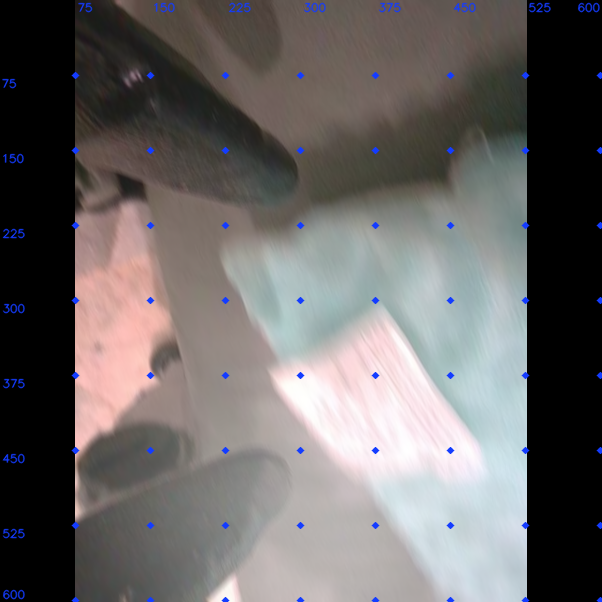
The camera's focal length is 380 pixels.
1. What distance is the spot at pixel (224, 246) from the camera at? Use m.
0.170
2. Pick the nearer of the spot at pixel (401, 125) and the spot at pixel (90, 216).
spot at pixel (401, 125)
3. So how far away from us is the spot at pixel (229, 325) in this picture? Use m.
0.185
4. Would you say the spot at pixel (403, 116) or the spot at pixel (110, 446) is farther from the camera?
spot at pixel (110, 446)
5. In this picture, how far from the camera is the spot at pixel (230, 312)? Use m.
0.182
